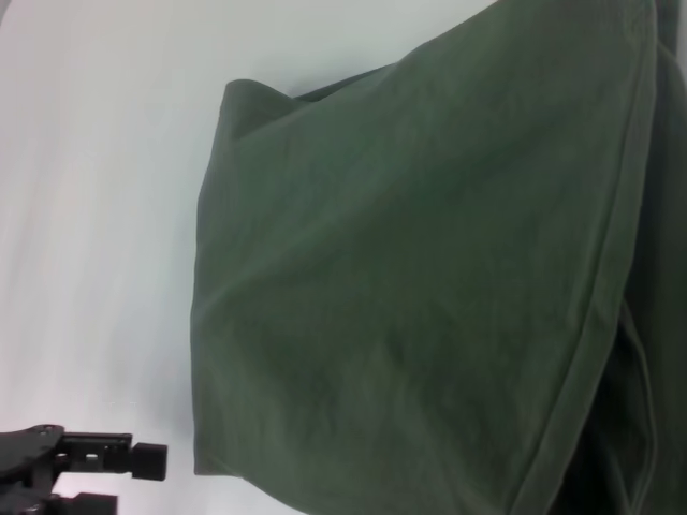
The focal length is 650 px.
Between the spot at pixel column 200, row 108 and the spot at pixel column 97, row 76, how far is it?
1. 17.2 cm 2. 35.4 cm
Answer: 1
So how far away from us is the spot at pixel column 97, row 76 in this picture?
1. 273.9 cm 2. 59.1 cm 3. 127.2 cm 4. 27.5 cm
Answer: 2
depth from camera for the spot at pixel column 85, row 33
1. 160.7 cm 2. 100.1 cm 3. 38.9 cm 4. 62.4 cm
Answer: 4
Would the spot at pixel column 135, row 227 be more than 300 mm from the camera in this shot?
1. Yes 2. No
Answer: 1
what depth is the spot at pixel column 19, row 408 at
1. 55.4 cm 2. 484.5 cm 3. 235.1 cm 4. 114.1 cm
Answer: 1
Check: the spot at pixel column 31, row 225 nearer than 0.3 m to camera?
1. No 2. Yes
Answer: 1
